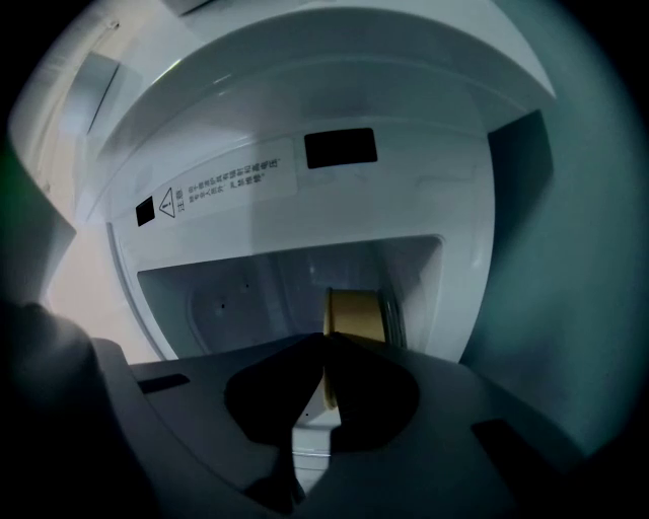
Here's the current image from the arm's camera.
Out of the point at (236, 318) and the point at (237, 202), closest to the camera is the point at (237, 202).
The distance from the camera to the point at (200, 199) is 47 mm.
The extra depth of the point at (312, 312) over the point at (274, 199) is 312 mm.
